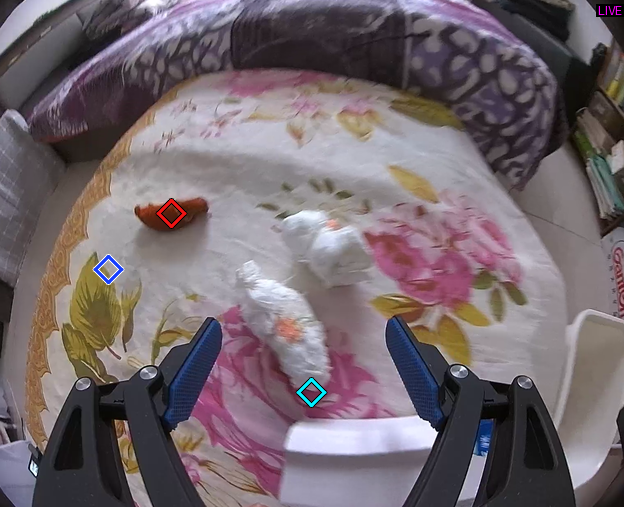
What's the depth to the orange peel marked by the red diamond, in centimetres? 18.7
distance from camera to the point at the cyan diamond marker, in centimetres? 14.8
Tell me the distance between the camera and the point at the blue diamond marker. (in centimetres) 19.4
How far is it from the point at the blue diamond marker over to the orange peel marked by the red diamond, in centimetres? 9.9
